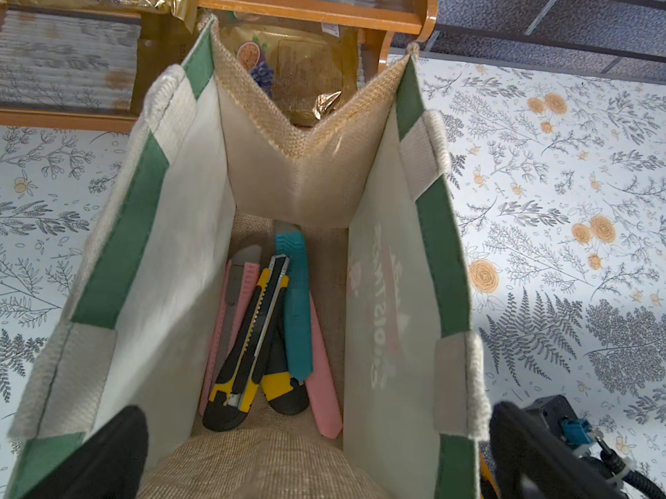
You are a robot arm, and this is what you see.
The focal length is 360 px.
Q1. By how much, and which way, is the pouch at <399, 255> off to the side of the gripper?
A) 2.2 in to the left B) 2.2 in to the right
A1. B)

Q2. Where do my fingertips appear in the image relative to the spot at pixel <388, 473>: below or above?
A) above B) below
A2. A)

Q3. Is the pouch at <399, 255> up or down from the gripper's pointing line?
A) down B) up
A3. A)

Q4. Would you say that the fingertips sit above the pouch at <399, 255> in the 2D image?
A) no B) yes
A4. A)

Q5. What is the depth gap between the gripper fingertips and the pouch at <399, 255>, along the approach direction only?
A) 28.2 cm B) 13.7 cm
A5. B)

